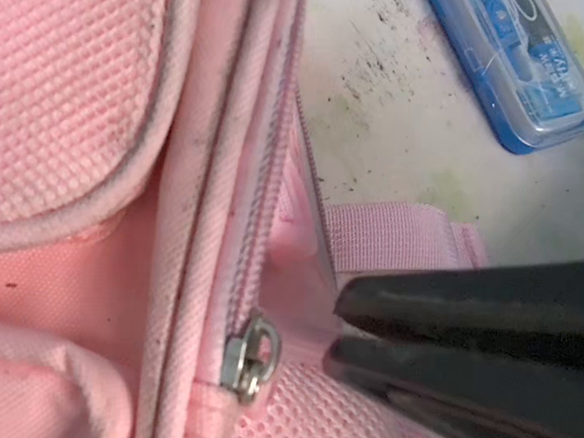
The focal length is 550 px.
**Question:** Which is at a greater distance from the camera, the spot at pixel 152,273 or the spot at pixel 370,15?
A: the spot at pixel 370,15
B: the spot at pixel 152,273
**Answer:** A

**Question:** Which of these two is further from the camera: the spot at pixel 570,89, the metal slider at 255,362?
A: the metal slider at 255,362
B: the spot at pixel 570,89
**Answer:** B

**Question:** Which is closer: the spot at pixel 88,166, the spot at pixel 415,49?
A: the spot at pixel 415,49
B: the spot at pixel 88,166
**Answer:** B

**Question:** Is it more than 0.2 metres from the camera to the spot at pixel 305,114?
A: Yes
B: No
**Answer:** A

**Question:** Depth estimate for the spot at pixel 443,59, please.
A: 0.623 metres
B: 0.323 metres
**Answer:** B

**Question:** I need the actual distance from the metal slider at 255,362 to the spot at pixel 570,89, not the on-screen one.
A: 0.453 metres
B: 0.286 metres
**Answer:** B

**Question:** What's the as-the-crow-flies distance from the spot at pixel 152,273 to the spot at pixel 443,59?
A: 0.265 metres
B: 0.533 metres
C: 0.756 metres
D: 0.376 metres
**Answer:** A

**Question:** Q: distance between the spot at pixel 370,15 and the spot at pixel 415,49?
A: 0.052 metres
B: 0.027 metres
**Answer:** B

